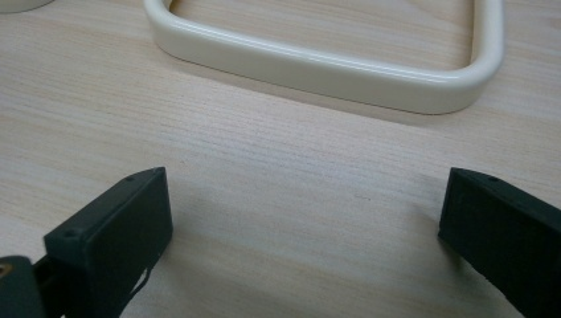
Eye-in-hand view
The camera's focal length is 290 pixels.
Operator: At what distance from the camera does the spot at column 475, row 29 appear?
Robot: About 12.9 cm
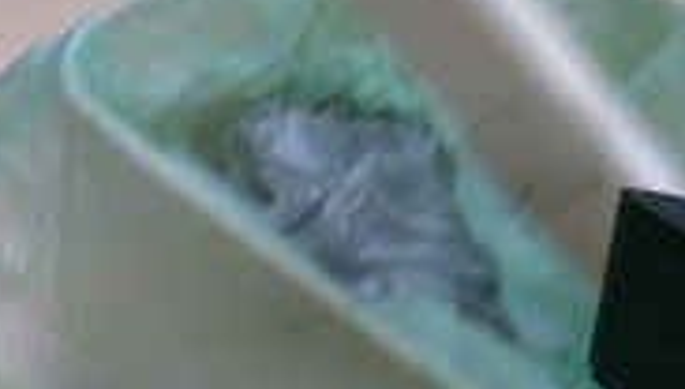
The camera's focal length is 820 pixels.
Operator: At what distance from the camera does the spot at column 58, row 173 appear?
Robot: About 18.6 cm
